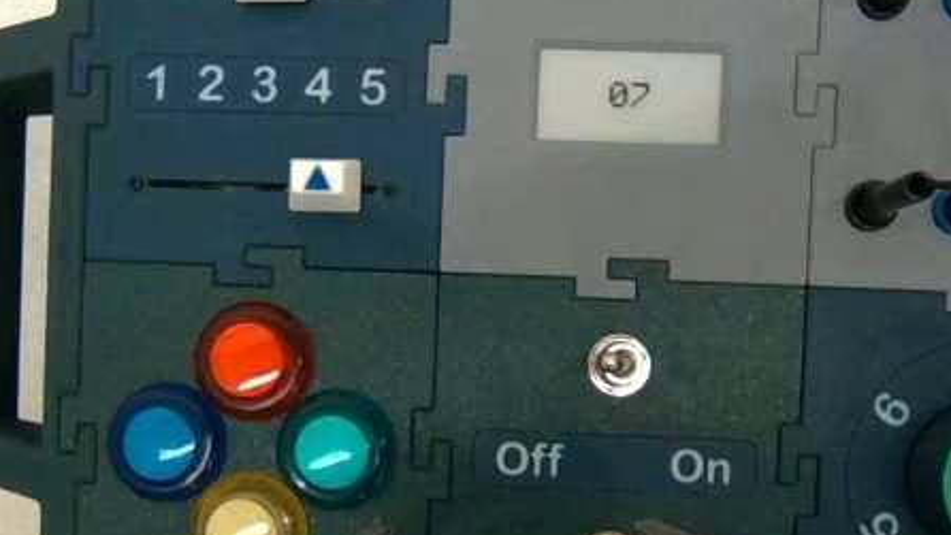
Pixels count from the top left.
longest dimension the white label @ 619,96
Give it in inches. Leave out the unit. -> 1.9
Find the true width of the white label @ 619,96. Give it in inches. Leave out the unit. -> 0.9
